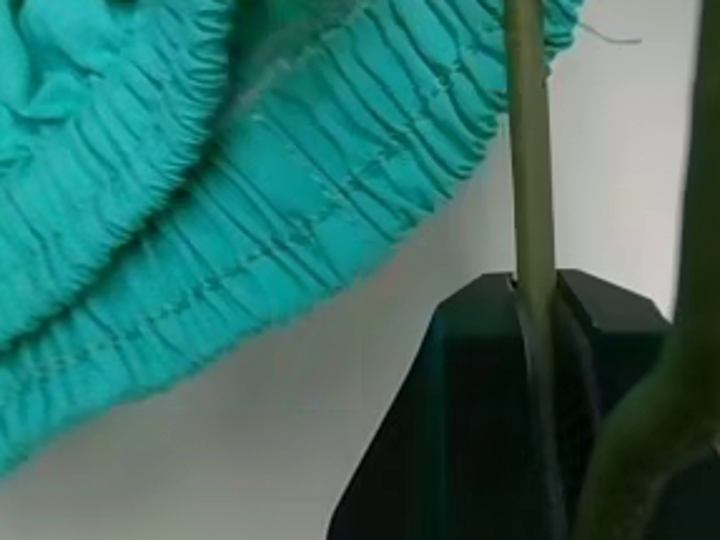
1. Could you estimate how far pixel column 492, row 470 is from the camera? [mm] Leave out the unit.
67
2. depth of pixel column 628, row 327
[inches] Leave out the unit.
3.0
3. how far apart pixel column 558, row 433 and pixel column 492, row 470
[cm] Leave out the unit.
1.1
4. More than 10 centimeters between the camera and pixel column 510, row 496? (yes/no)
no
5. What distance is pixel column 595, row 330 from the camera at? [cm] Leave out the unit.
7.7
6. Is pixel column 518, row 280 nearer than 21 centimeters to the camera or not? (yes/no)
yes
